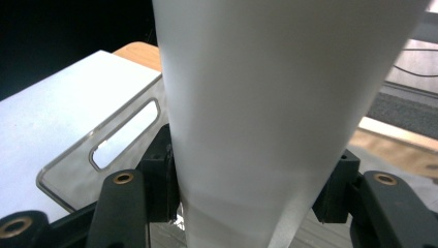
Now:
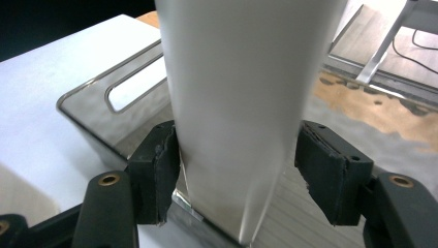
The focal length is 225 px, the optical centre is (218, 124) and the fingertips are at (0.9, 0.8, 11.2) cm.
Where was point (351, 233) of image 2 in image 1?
out of view
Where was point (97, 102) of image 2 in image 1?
[80, 166]
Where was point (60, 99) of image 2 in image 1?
[39, 174]
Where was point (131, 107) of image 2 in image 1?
[118, 161]
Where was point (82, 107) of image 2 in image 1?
[64, 177]
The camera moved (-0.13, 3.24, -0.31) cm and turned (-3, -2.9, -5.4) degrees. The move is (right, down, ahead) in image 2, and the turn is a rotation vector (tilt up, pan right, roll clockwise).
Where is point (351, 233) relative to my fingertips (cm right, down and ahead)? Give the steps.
Same point in image 1: out of view, so can't triangulate
Depth by eye ≈ 17.2 cm
Right of the camera = (x − centre x) × depth / focal length = (351 − 218) × 17.2 / 225 = 10.2 cm
Down from the camera = (y − centre y) × depth / focal length = (233 − 124) × 17.2 / 225 = 8.3 cm
From the fingertips = (right, down, depth) − fingertips = (10.2, 8.3, 17.2) − (0.9, 0.8, 11.2) = (9.3, 7.5, 6.0) cm
Would the fingertips close on that exact spot? no
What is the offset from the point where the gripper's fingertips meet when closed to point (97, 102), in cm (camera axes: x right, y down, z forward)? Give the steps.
Same point in image 1: (80, 166)
Lens distortion: small
Without the rotation = (80, 166) rotated by (3, 2.9, 5.4) degrees = (93, 141)
Shift in y = 141 − 102 = 39 px
Pixels from centre = 141 − 124 = 17 px
Depth = (focal length × move down − pixels from centre × move ahead) / shift = (225 × 3.24 − 17 × (-0.31)) / 39 = (729 − (-5.27)) / 39 = 734.27 / 39 = 18.8 cm
Right of the camera = (x − centre x) × depth / focal length = (97 − 218) × 18.8 / 225 = -10.1 cm
Down from the camera = (y − centre y) × depth / focal length = (102 − 124) × 18.8 / 225 = -1.8 cm
From the fingertips = (right, down, depth) − fingertips = (-10.1, -1.8, 18.8) − (0.9, 0.8, 11.2) = (-11.0, -2.6, 7.6) cm
Would the fingertips close on that exact spot? no
